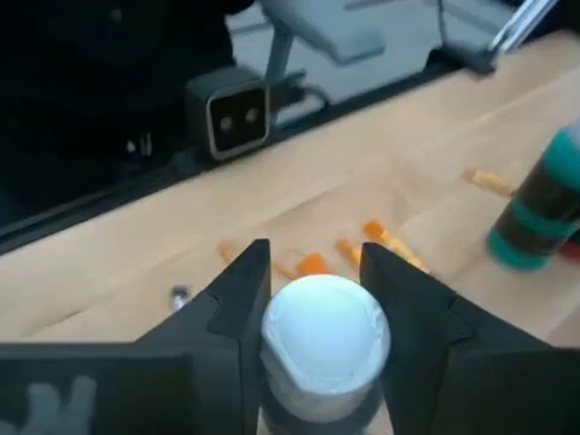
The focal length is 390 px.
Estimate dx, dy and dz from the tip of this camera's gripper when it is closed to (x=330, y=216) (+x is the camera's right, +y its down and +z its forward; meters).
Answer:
(0.015, -0.019, 0.129)

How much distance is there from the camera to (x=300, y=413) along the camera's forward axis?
8.6 cm

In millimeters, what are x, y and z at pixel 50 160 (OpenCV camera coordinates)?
(-362, -87, 585)

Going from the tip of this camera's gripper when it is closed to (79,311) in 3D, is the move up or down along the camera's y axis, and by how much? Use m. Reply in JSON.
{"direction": "down", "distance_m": 0.027}

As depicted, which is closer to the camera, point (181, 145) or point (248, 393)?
point (248, 393)

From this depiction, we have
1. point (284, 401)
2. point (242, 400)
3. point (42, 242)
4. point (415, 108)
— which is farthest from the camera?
point (415, 108)

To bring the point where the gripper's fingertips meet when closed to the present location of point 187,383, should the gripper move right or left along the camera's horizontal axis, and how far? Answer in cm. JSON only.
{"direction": "left", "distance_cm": 2.0}

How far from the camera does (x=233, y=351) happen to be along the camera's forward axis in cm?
5.8

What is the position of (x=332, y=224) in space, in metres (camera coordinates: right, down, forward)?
(0.025, 0.004, 0.235)

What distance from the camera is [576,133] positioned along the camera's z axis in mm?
169

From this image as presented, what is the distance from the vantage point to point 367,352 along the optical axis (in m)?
0.078

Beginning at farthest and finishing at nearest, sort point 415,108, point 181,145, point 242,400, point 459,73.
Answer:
point 181,145 → point 459,73 → point 415,108 → point 242,400

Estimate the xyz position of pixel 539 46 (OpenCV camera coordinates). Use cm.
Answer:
(26.5, -18.2, 41.6)

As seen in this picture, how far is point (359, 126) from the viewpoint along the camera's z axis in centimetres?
30.2

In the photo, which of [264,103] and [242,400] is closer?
[242,400]

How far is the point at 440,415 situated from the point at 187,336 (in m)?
0.043

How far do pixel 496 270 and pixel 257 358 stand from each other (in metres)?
0.184

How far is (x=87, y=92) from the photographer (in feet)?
1.678

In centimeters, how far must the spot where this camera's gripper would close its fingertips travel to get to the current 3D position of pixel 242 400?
4.8

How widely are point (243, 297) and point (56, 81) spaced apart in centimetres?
54.1

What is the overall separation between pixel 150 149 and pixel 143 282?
1.501 feet

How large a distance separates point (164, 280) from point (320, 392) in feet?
0.480

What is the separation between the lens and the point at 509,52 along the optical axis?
403mm

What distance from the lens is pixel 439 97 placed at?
337 millimetres

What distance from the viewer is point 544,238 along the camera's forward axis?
0.199m

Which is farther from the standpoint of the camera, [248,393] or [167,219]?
[167,219]

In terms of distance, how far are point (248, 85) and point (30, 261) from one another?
0.511 feet
